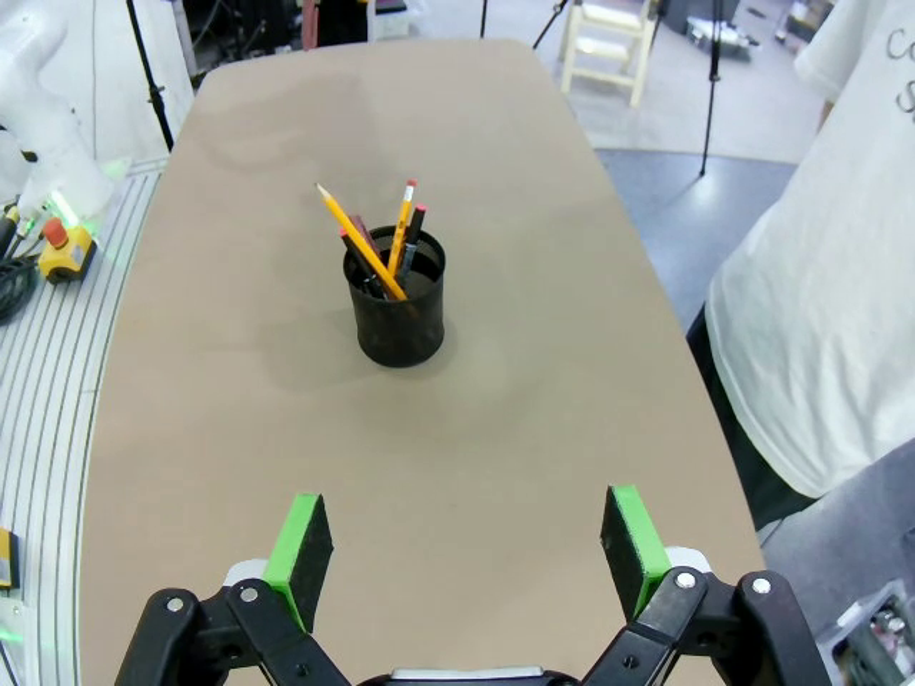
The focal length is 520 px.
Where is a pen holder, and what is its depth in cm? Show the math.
Location: (402, 332)
Edge pixels: (355, 312), (441, 293)
Size in the image = √((441 - 355)² + (312 - 293)²) = 88 px
Physical size ≈ 7.4 cm
Depth = focal length × physical size / size in the image = 520 × 7.4 / 88 = 43.7 cm
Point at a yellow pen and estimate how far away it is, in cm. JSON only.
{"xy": [392, 286], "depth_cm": 40.3}
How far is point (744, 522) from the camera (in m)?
0.40
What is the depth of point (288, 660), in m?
0.08
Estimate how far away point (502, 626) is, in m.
0.36
